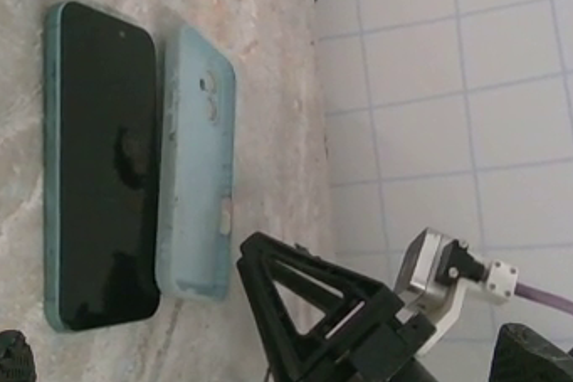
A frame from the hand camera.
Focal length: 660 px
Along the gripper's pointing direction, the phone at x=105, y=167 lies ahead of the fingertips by 194 millimetres.
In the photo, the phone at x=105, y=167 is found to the left of the gripper.
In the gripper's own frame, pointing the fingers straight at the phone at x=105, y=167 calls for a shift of 71 millimetres left and 80 millimetres down.
